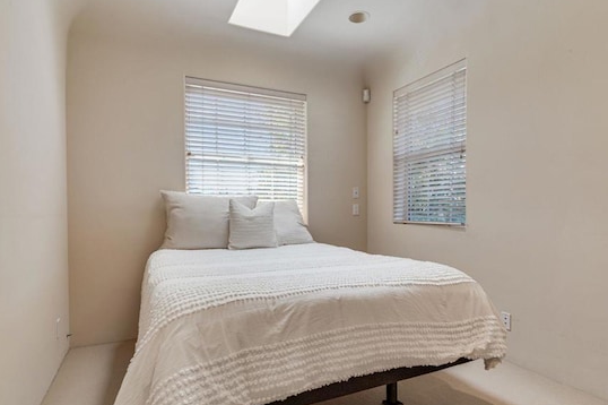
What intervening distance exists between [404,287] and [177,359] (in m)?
0.91

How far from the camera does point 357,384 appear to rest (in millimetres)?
1353

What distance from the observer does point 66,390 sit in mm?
1978

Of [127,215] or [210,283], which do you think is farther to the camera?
[127,215]

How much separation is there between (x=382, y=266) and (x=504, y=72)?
1608 millimetres

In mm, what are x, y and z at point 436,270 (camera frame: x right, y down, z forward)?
(631, 324, 1644)

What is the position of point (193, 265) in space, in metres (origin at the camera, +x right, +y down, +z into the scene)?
(-0.59, 0.34, 1.91)

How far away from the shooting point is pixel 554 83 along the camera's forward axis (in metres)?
2.03

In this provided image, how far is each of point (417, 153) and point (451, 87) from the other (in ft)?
1.95

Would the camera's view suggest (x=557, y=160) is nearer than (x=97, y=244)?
Yes

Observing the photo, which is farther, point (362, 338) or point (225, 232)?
point (225, 232)

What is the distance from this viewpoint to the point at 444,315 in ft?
4.94

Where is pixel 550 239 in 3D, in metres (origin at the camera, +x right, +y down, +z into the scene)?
(1.46, 0.22, 2.03)

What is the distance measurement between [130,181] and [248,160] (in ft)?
3.26

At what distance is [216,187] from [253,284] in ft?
6.33

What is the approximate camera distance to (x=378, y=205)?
3573mm

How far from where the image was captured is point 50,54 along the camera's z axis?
7.10ft

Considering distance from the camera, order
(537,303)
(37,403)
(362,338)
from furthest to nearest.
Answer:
(537,303) → (37,403) → (362,338)

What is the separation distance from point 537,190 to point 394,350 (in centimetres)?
144

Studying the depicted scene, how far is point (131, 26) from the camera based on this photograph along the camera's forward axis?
2.76 m

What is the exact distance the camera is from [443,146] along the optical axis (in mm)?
2819

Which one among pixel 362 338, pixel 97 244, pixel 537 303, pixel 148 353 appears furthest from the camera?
pixel 97 244

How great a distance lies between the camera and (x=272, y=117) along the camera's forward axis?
11.0ft
